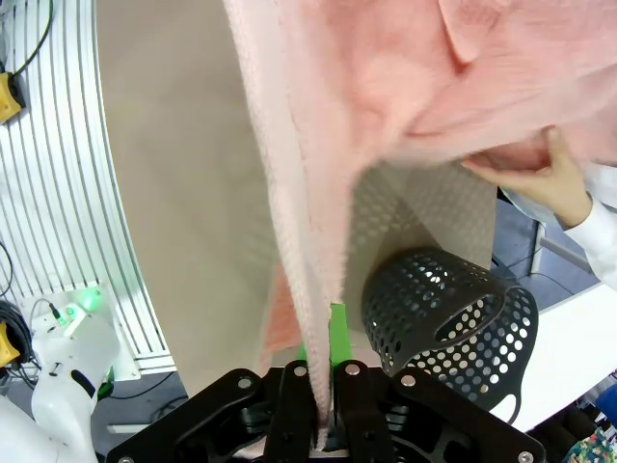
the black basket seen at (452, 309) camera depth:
348mm
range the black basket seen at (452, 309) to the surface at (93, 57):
666mm
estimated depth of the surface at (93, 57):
461mm
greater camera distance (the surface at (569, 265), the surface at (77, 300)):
the surface at (569, 265)
